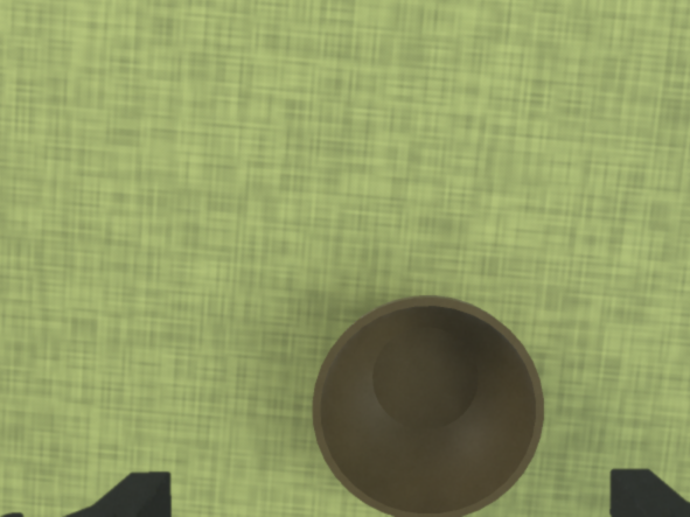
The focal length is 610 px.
The straight-line distance between the gripper tips and the bowl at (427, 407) is 11.9 cm.
The gripper is lined up with the surface at (542, 235) once it moves 6.2 cm right and 4.7 cm up.
Ignoring sideways offset, the surface at (542, 235) is ahead of the fingertips along the approach axis by 11.5 cm.
